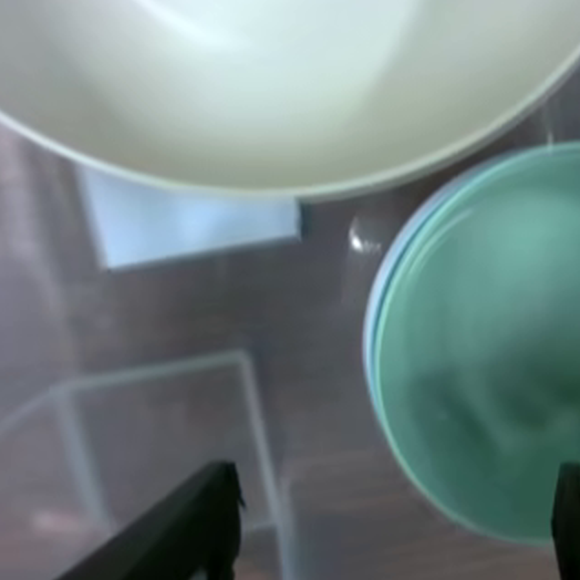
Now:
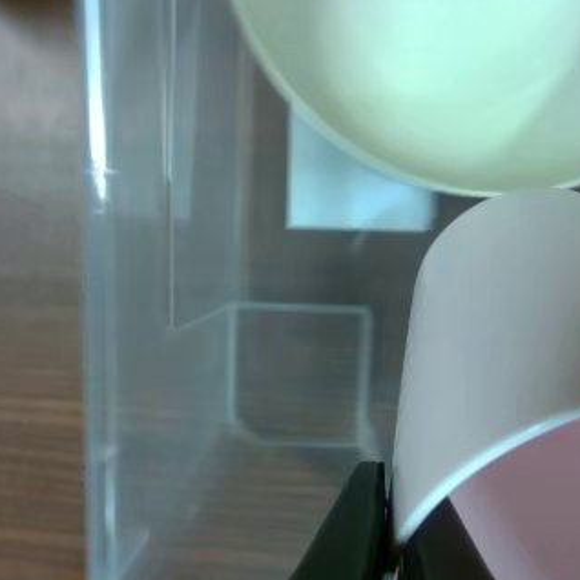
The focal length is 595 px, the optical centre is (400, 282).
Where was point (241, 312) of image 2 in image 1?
[77, 393]
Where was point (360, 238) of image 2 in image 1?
[220, 263]
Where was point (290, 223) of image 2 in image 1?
[110, 263]
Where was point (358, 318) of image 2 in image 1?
[235, 367]
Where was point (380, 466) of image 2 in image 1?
on the gripper
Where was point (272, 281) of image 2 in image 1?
[108, 344]
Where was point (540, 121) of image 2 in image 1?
[413, 55]
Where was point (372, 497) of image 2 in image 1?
on the gripper
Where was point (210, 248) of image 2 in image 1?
[11, 319]
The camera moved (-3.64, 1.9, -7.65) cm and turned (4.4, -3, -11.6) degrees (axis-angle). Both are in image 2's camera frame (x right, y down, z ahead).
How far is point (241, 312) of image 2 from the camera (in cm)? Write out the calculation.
In image 1: (77, 393)
Lens distortion: small
Corrected for the turn = (77, 393) rotated by (-4.4, 3, 11.6) degrees = (92, 373)
Shift in x = 92 − 241 = -149 px
Pixels from centre = 92 − 400 = -308 px
Depth = (focal length × move right − pixels from centre × move ahead) / shift = (595 × (-3.64) − (-308) × (-7.65)) / (-149) = (-2165.8 − 2356.2) / (-149) = -4522 / (-149) = 30.3 cm
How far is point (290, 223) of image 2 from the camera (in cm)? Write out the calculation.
In image 1: (110, 263)
Lens distortion: small
Corrected for the turn = (110, 263) rotated by (-4.4, 3, 11.6) degrees = (153, 255)
Shift in x = 153 − 290 = -137 px
Pixels from centre = 153 − 400 = -247 px
Depth = (focal length × move right − pixels from centre × move ahead) / shift = (595 × (-3.64) − (-247) × (-7.65)) / (-137) = (-2165.8 − 1889.55) / (-137) = -4055.35 / (-137) = 29.6 cm
